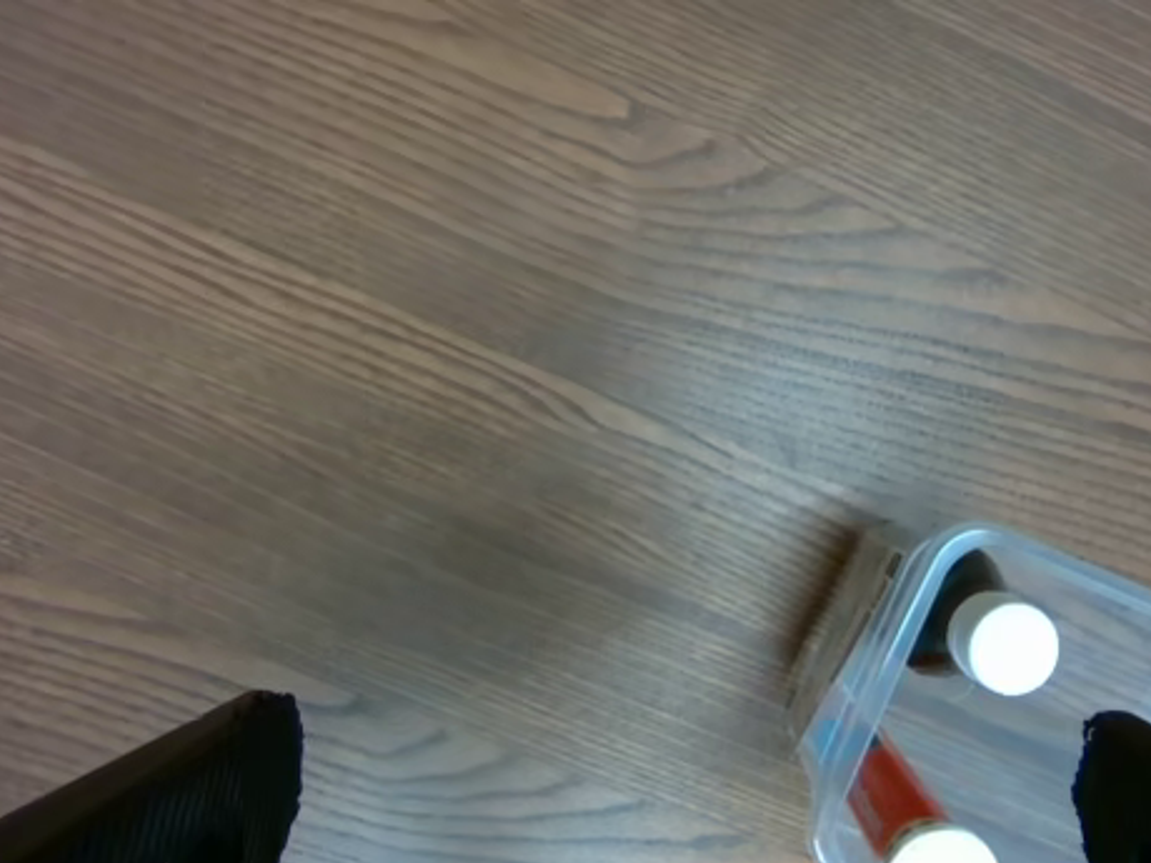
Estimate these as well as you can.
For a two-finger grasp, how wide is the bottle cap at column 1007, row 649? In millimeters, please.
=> 35 millimeters, roughly.
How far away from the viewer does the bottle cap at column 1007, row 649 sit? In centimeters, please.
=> Around 25.6 centimeters.
